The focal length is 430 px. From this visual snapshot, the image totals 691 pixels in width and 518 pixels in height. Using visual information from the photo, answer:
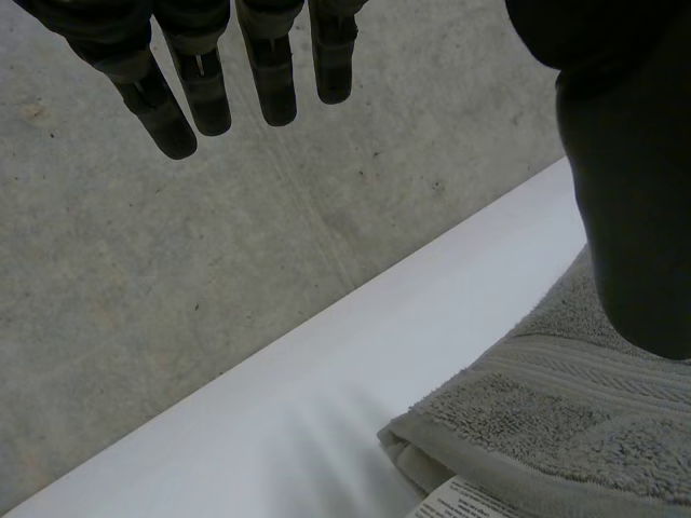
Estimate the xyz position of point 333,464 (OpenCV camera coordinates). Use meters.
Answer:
(-0.009, 0.139, 0.291)

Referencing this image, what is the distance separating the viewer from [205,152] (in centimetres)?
57.5

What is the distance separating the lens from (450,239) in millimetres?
657

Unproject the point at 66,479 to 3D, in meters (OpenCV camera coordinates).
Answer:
(-0.346, 0.268, 0.518)

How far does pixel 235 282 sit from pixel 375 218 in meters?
0.23

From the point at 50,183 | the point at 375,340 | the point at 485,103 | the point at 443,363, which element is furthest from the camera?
the point at 485,103

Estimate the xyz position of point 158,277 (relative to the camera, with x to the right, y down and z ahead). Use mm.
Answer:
(-251, 20, 563)

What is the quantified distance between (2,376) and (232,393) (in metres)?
0.28

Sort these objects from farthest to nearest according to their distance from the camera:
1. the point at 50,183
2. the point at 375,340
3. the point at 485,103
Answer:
the point at 485,103, the point at 50,183, the point at 375,340

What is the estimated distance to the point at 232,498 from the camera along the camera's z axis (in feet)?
1.02

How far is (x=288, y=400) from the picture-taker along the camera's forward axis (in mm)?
412

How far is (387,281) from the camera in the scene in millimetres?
618

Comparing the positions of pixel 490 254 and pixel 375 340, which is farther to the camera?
pixel 490 254

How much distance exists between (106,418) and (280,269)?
0.983ft

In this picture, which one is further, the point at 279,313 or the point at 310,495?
the point at 279,313

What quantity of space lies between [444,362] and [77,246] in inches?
18.43

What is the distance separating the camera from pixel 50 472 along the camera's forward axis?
531 millimetres

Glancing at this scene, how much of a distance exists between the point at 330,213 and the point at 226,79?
0.23 meters

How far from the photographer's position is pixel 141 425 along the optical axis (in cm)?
56.3

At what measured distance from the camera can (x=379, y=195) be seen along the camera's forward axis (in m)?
0.67

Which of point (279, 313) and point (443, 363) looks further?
point (279, 313)

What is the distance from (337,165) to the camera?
0.64 metres

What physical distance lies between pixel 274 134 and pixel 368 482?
0.49 meters
